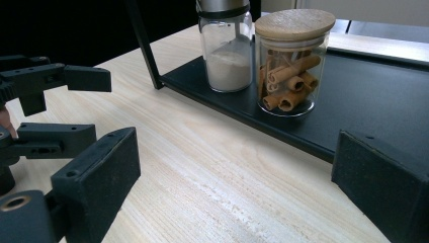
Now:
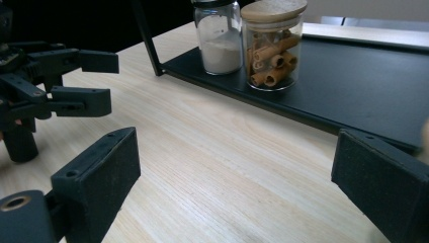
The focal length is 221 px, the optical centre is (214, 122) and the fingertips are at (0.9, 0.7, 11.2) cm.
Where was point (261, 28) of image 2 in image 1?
[279, 47]
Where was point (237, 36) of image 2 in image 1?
[247, 46]
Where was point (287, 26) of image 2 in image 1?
[310, 46]
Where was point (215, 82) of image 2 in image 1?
[221, 104]
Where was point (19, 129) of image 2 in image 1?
out of view
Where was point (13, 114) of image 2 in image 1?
out of view
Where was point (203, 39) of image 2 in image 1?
[209, 51]
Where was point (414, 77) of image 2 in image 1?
out of view
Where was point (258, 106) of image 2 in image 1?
[272, 136]
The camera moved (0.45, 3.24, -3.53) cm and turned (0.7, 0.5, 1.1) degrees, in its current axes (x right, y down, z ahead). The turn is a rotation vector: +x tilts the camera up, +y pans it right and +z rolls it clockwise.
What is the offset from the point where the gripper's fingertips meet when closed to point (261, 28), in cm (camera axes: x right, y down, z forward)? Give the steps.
In image 1: (279, 47)
Lens distortion: small
Without the rotation = (279, 47) rotated by (-0.7, -0.5, -1.1) degrees = (275, 49)
Parallax in y = 49 - 28 = 21 px
Pixels from centre = 49 - 122 = -73 px
Depth = (focal length * move down - pixels from centre * move ahead) / parallax = (221 * 3.24 - (-73) * (-3.53)) / 21 = (716.04 - 257.69) / 21 = 458.35 / 21 = 21.8 cm
Right of the camera = (x - centre x) * depth / focal length = (261 - 214) * 21.8 / 221 = 4.6 cm
Down from the camera = (y - centre y) * depth / focal length = (28 - 122) * 21.8 / 221 = -9.3 cm
Offset = (right, down, depth) - fingertips = (4.6, -9.3, 21.8) - (0.9, 0.7, 11.2) = (3.7, -10.0, 10.6) cm
Is that point where the fingertips would close? no
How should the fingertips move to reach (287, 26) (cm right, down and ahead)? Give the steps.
In image 1: (310, 46)
Lens distortion: small
Without the rotation = (310, 46) rotated by (-0.7, -0.5, -1.1) degrees = (306, 47)
Parallax in y = 47 - 26 = 21 px
Pixels from centre = 47 - 122 = -75 px
Depth = (focal length * move down - pixels from centre * move ahead) / parallax = (221 * 3.24 - (-75) * (-3.53)) / 21 = (716.04 - 264.75) / 21 = 451.29 / 21 = 21.5 cm
Right of the camera = (x - centre x) * depth / focal length = (287 - 214) * 21.5 / 221 = 7.1 cm
Down from the camera = (y - centre y) * depth / focal length = (26 - 122) * 21.5 / 221 = -9.3 cm
Offset = (right, down, depth) - fingertips = (7.1, -9.3, 21.5) - (0.9, 0.7, 11.2) = (6.2, -10.0, 10.3) cm
Is that point where the fingertips would close? no
